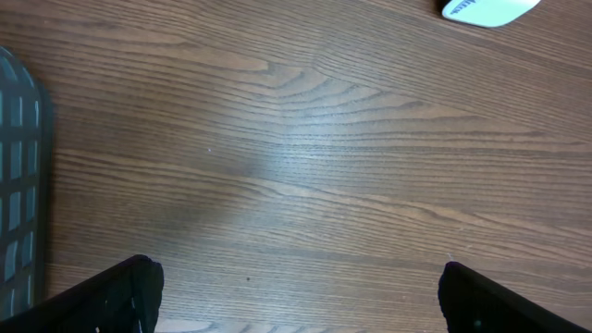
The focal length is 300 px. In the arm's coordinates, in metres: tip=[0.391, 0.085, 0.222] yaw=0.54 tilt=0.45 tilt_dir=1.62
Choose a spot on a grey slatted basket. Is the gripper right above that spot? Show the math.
Grey slatted basket: at (25, 104)
Spot straight below the gripper: (248, 184)
Offset right in the image ~ -0.169 m
Offset up in the image ~ 0.071 m
Image right, in the arm's axes = (cos(yaw), sin(yaw)) = (cos(0.54), sin(0.54)) = (0.858, 0.514)
Image up, in the arm's axes = (-sin(yaw), cos(yaw)) = (-0.514, 0.858)
Move = offset right * image right + offset up * image up = -0.169 * (0.858, 0.514) + 0.071 * (-0.514, 0.858) = (-0.181, -0.026) m
Target = tip + move = (0.391, 0.085) + (-0.181, -0.026) = (0.210, 0.059) m
Distance to move = sqrt((-0.181)**2 + (-0.026)**2) = 0.183 m
Lined up (within 0.02 m)? 0.183 >= 0.02, so no
